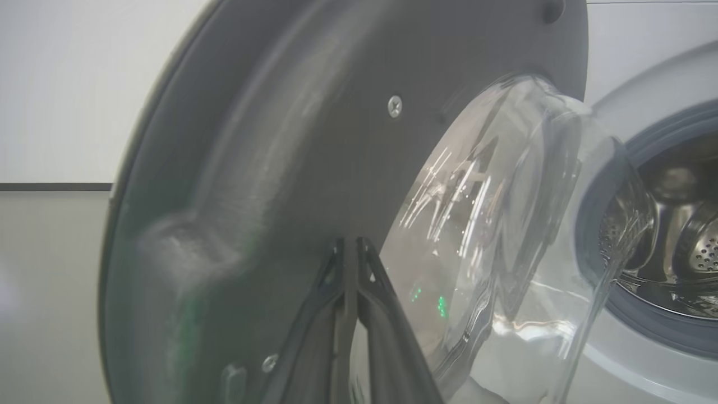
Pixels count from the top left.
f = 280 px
Query: What is the depth value of the surface at column 639, row 146, in mm? A rough figure will do.
Result: approximately 336 millimetres
Query: how far behind the surface at column 600, row 94, depth-wise, is the surface at column 634, row 280, in mm? A rough figure will do.
Result: approximately 56 millimetres
Query: The surface at column 600, row 94 and the surface at column 618, row 359: distance, in mm? A rough figure will do.
Result: approximately 404 millimetres
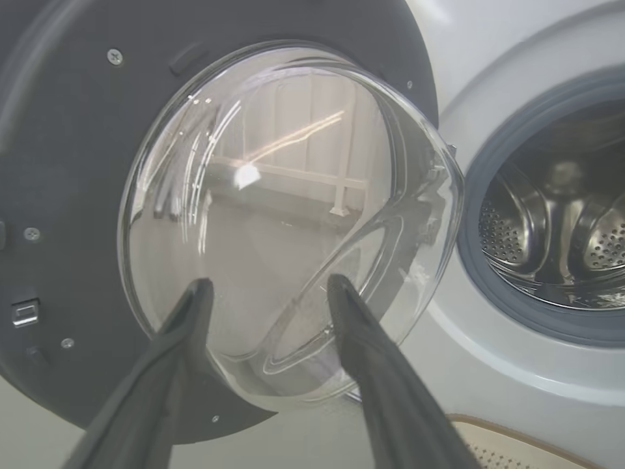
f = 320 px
Query: What is the depth value of the surface at column 600, row 186, in mm? A rough figure will do.
Result: approximately 652 millimetres
Query: how far behind the surface at column 519, row 128, depth-wise, is the surface at column 520, row 267, in mm? A rough figure will do.
Result: approximately 337 millimetres
Query: The surface at column 473, row 66 and the surface at column 614, row 403: distance, in mm? A rough figure will do.
Result: approximately 474 millimetres
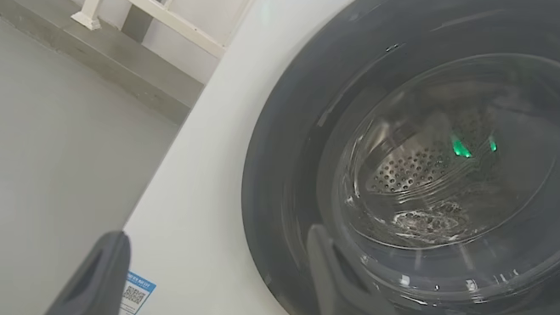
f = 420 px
Query: What is the depth value of the surface at column 115, row 72, in mm? A rough figure will do.
Result: approximately 1181 millimetres
Query: how far behind the surface at column 552, row 93, depth-wise, is the surface at column 36, row 115, in mm? A rough figure will do.
Result: approximately 441 millimetres
Query: The surface at column 115, row 72 and the surface at column 53, row 247: distance, in mm? A rough figure will do.
Result: approximately 679 millimetres
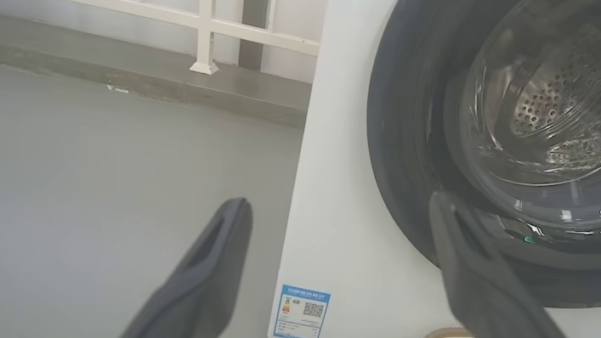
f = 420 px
Query: What is the depth value of the surface at column 273, row 204, in mm? A rough figure will do.
Result: approximately 958 millimetres
Query: how far behind the surface at column 65, row 299, depth-wise, is the surface at column 260, row 198, in mm? A rough figure will do.
Result: approximately 289 millimetres
Query: The surface at column 65, row 299 and the surface at column 63, row 94: distance, in mm? A rough figure will do.
Result: approximately 788 millimetres
